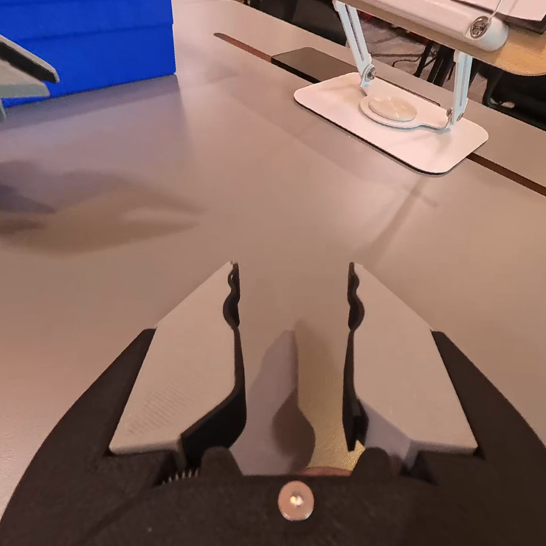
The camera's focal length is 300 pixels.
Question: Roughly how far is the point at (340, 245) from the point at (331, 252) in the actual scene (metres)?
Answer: ~0.013 metres.

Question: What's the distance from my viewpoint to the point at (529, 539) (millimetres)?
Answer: ~43 millimetres.

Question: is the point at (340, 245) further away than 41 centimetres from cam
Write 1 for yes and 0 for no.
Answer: 0

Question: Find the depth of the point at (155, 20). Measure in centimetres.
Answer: ~37.0 centimetres.

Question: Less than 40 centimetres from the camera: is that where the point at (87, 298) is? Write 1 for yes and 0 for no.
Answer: 1

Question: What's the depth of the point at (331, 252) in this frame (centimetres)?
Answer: ~24.1 centimetres.

